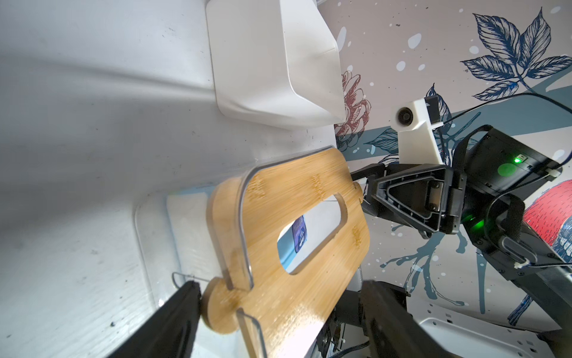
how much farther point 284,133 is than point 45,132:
24.3 centimetres
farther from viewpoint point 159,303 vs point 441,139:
point 441,139
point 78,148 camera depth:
12.5 centimetres
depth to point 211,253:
10.3 centimetres
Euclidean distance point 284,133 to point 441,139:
49.5 centimetres
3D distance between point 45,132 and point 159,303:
12.7 centimetres
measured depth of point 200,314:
9.0 centimetres
